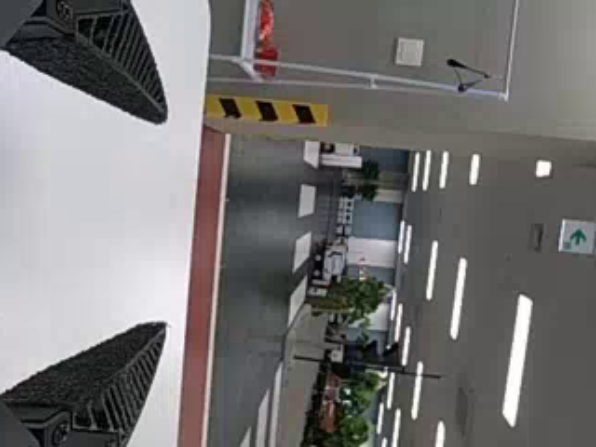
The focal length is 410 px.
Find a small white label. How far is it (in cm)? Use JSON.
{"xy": [580, 230], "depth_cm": 274.5}
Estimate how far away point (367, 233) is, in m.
10.421
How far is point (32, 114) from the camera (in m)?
0.253
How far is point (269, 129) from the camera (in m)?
2.340
